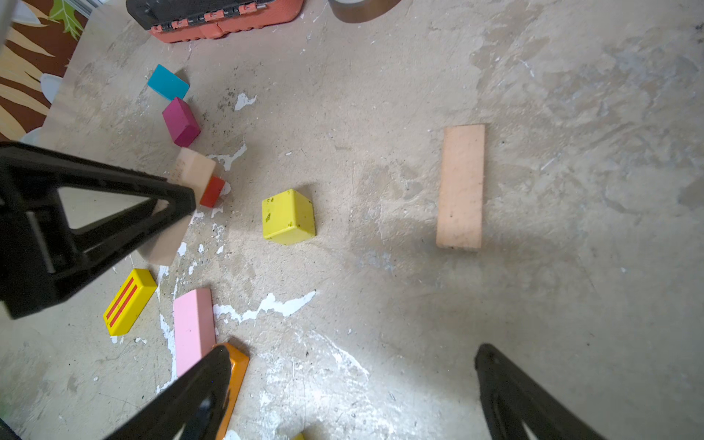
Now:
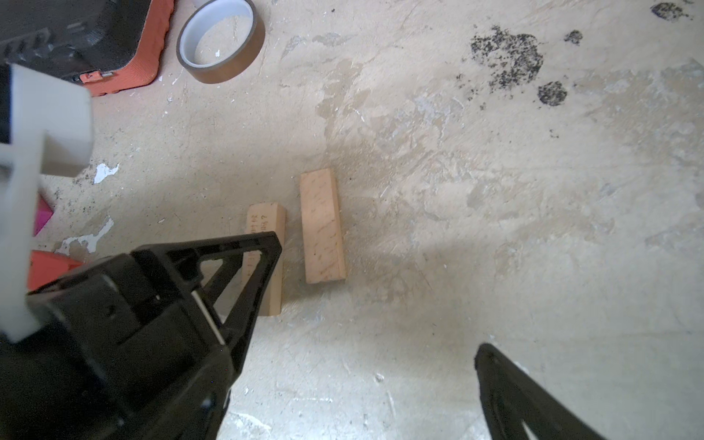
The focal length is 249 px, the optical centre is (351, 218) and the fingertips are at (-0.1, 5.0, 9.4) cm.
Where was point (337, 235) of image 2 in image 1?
[480, 202]
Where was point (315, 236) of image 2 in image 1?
[454, 197]
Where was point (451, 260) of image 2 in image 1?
[634, 265]
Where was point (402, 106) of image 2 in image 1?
[594, 62]
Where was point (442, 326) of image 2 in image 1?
[602, 340]
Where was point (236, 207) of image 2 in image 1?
[362, 153]
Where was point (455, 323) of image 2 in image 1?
[625, 342]
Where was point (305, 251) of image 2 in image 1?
[438, 211]
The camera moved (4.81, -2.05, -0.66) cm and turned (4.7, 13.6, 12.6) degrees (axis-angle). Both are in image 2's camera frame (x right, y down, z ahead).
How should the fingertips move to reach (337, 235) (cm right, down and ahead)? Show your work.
In image 1: (480, 202)
Lens distortion: small
Without the rotation = (480, 202) rotated by (-4.7, -13.6, -12.6) degrees = (408, 204)
Disparity in x = 408 - 337 = 71 px
Pixels from centre = 408 - 351 = 57 px
Depth = (focal length * move right - pixels from centre * move ahead) / disparity = (249 * 4.81 - 57 * (-0.66)) / 71 = (1197.69 - (-37.62)) / 71 = 1235.31 / 71 = 17.4 cm
Right of the camera = (x - centre x) * depth / focal length = (337 - 351) * 17.4 / 249 = -1.0 cm
Down from the camera = (y - centre y) * depth / focal length = (235 - 218) * 17.4 / 249 = 1.2 cm
From the fingertips = (right, down, depth) - fingertips = (-1.0, 1.2, 17.4) - (-0.1, 5.0, 9.4) = (-0.9, -3.8, 8.0) cm
Is that point where the fingertips would close? no
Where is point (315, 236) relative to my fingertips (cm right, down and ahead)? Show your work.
In image 1: (454, 197)
Lens distortion: small
Without the rotation = (454, 197) rotated by (-4.7, -13.6, -12.6) degrees = (386, 204)
Disparity in x = 386 - 315 = 71 px
Pixels from centre = 386 - 351 = 35 px
Depth = (focal length * move right - pixels from centre * move ahead) / disparity = (249 * 4.81 - 35 * (-0.66)) / 71 = (1197.69 - (-23.1)) / 71 = 1220.79 / 71 = 17.2 cm
Right of the camera = (x - centre x) * depth / focal length = (315 - 351) * 17.2 / 249 = -2.5 cm
Down from the camera = (y - centre y) * depth / focal length = (236 - 218) * 17.2 / 249 = 1.2 cm
From the fingertips = (right, down, depth) - fingertips = (-2.5, 1.2, 17.2) - (-0.1, 5.0, 9.4) = (-2.4, -3.8, 7.8) cm
Is that point where the fingertips would close? no
